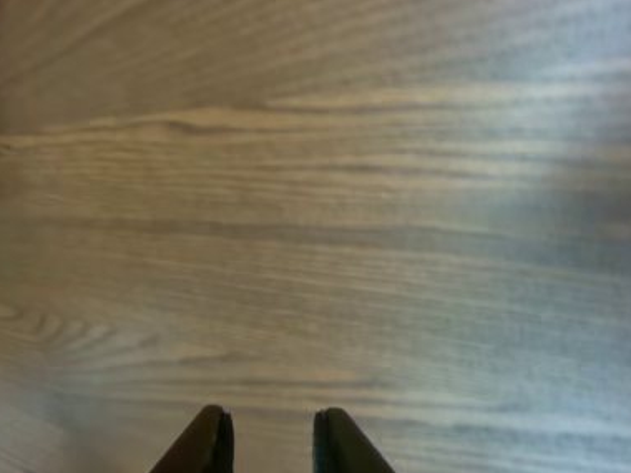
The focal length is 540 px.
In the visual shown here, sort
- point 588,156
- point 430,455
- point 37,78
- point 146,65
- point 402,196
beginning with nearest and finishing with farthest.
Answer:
point 588,156, point 402,196, point 430,455, point 146,65, point 37,78

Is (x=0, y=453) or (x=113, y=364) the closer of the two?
(x=113, y=364)

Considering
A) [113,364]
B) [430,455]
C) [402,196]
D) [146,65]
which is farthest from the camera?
[113,364]

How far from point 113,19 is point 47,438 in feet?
1.343

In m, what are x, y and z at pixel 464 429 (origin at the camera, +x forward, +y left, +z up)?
(0.297, -0.080, -0.104)

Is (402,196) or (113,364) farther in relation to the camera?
(113,364)

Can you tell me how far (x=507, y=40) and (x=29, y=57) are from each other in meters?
0.341

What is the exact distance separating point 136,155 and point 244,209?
0.094m

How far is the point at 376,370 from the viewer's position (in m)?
0.314

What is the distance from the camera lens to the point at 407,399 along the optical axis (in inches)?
12.15

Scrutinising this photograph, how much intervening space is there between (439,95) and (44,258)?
14.00 inches

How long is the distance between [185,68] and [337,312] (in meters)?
0.175

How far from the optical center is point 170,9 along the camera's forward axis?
321 mm

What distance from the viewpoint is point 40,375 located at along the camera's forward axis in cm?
49.4

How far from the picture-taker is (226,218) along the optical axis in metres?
0.339

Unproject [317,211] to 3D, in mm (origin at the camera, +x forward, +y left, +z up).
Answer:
(307, -1, 14)

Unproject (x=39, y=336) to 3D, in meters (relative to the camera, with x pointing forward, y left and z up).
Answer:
(0.477, 0.256, -0.092)

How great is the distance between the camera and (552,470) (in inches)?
11.00

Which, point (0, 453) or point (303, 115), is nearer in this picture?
point (303, 115)

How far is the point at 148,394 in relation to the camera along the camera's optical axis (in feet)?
1.380

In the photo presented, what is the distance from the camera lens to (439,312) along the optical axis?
0.287 metres

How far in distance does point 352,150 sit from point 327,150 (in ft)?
0.048

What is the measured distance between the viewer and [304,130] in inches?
11.73
